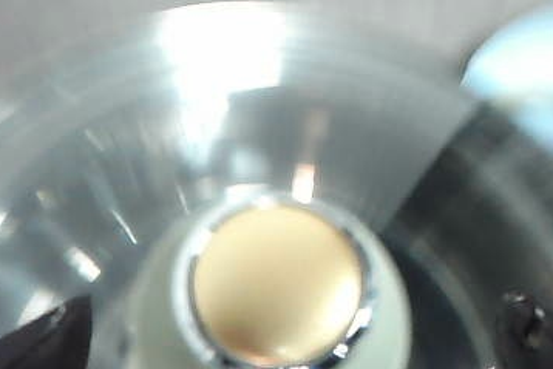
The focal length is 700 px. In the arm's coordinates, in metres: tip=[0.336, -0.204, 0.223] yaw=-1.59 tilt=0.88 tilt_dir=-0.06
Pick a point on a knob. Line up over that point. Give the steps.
Knob: at (278, 329)
Where the gripper would land: (293, 347)
Error right in the image ≈ -0.004 m
Error up in the image ≈ 0.004 m
Image right, in the arm's axes = (cos(yaw), sin(yaw)) = (cos(-1.59), sin(-1.59)) = (-0.019, -1.000)
Image up, in the arm's axes = (-sin(yaw), cos(yaw)) = (1.000, -0.019)
Move = error right · image right + error up · image up = -0.004 · (-0.019, -1.000) + 0.004 · (1.000, -0.019) = (0.004, 0.004) m
Target = tip + move = (0.336, -0.204) + (0.004, 0.004) = (0.340, -0.200) m
Distance to move = √(0.004² + 0.004²) = 0.006 m
Lined up to begin with (within 0.02 m)? 0.006 < 0.02, so yes
